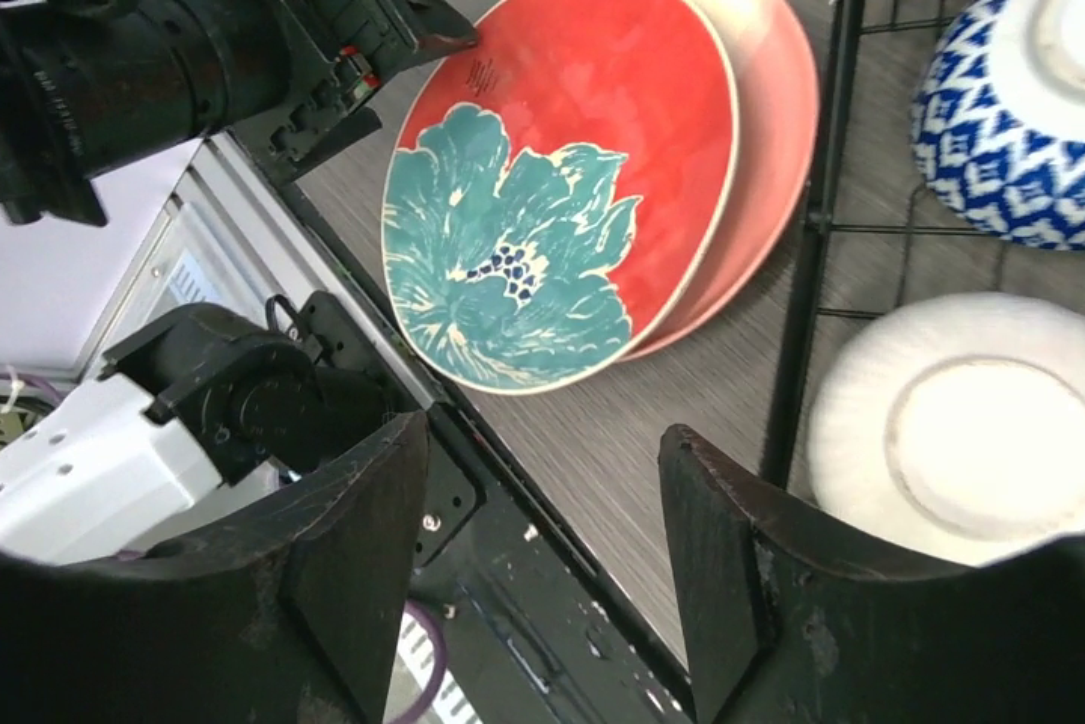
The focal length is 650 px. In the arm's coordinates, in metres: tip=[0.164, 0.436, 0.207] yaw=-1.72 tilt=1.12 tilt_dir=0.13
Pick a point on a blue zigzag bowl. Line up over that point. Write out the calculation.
Blue zigzag bowl: at (1072, 121)
Spot straight below the gripper: (746, 456)
Gap right in the image ≈ 0.126 m
Gap up in the image ≈ 0.104 m
Image right, in the arm's axes = (cos(yaw), sin(yaw)) = (cos(-1.72), sin(-1.72)) = (-0.149, -0.989)
Image up, in the arm's axes = (-sin(yaw), cos(yaw)) = (0.989, -0.149)
Move = gap right * image right + gap up * image up = 0.126 * (-0.149, -0.989) + 0.104 * (0.989, -0.149) = (0.084, -0.140) m
New position = tip + move = (0.164, 0.436) + (0.084, -0.140) = (0.248, 0.296) m
Distance to move = sqrt(0.084^2 + (-0.140)^2) = 0.163 m
Lined up before moving (within 0.02 m)? 0.163 >= 0.02, so no
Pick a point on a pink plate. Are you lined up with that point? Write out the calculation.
Pink plate: at (775, 166)
Spot straight below the gripper: (746, 456)
Gap right in the image ≈ 0.031 m
Gap up in the image ≈ 0.118 m
Image right, in the arm's axes = (cos(yaw), sin(yaw)) = (cos(-1.72), sin(-1.72)) = (-0.149, -0.989)
Image up, in the arm's axes = (-sin(yaw), cos(yaw)) = (0.989, -0.149)
Move = gap right * image right + gap up * image up = 0.031 * (-0.149, -0.989) + 0.118 * (0.989, -0.149) = (0.112, -0.048) m
New position = tip + move = (0.164, 0.436) + (0.112, -0.048) = (0.276, 0.388) m
Distance to move = sqrt(0.112^2 + (-0.048)^2) = 0.122 m
Lined up (within 0.02 m)? 0.122 >= 0.02, so no
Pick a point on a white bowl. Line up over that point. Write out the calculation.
White bowl: at (996, 430)
Spot straight below the gripper: (746, 456)
Gap right in the image ≈ 0.096 m
Gap up in the image ≈ 0.004 m
Image right, in the arm's axes = (cos(yaw), sin(yaw)) = (cos(-1.72), sin(-1.72)) = (-0.149, -0.989)
Image up, in the arm's axes = (-sin(yaw), cos(yaw)) = (0.989, -0.149)
Move = gap right * image right + gap up * image up = 0.096 * (-0.149, -0.989) + 0.004 * (0.989, -0.149) = (-0.010, -0.096) m
New position = tip + move = (0.164, 0.436) + (-0.010, -0.096) = (0.154, 0.340) m
Distance to move = sqrt((-0.010)^2 + (-0.096)^2) = 0.097 m
Lined up before moving (within 0.02 m)? 0.097 >= 0.02, so no
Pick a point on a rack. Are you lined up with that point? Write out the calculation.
Rack: at (825, 227)
Spot straight below the gripper: (746, 456)
Gap right in the image ≈ 0.049 m
Gap up in the image ≈ 0.087 m
Image right, in the arm's axes = (cos(yaw), sin(yaw)) = (cos(-1.72), sin(-1.72)) = (-0.149, -0.989)
Image up, in the arm's axes = (-sin(yaw), cos(yaw)) = (0.989, -0.149)
Move = gap right * image right + gap up * image up = 0.049 * (-0.149, -0.989) + 0.087 * (0.989, -0.149) = (0.079, -0.061) m
New position = tip + move = (0.164, 0.436) + (0.079, -0.061) = (0.243, 0.375) m
Distance to move = sqrt(0.079^2 + (-0.061)^2) = 0.100 m
Lined up (within 0.02 m)? 0.100 >= 0.02, so no
